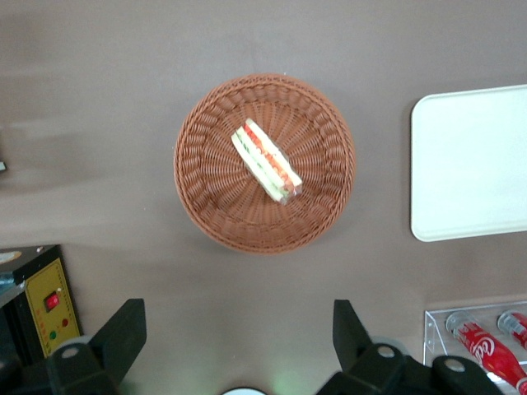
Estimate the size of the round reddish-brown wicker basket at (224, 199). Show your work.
Actual size ≈ 28.9 cm
Edges: (174, 163), (354, 163)
Size in the image = 354 - 174 = 180 px
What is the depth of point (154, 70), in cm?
52.7
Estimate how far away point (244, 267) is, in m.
0.615
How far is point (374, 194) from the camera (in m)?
0.587
